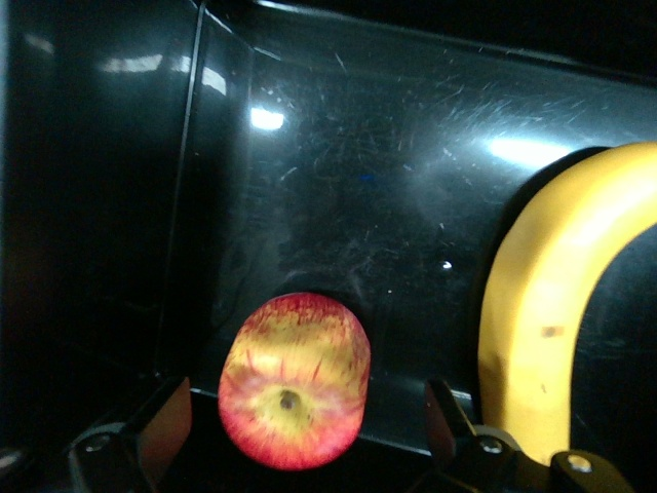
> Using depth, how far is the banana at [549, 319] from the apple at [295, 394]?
10.7 centimetres
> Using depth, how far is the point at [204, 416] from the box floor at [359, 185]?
15.5 centimetres
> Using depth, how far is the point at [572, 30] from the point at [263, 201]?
15.5 centimetres
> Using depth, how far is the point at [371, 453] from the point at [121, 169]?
19.3 centimetres
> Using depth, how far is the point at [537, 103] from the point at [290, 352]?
16.0 centimetres
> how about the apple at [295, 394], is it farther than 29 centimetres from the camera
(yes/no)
no
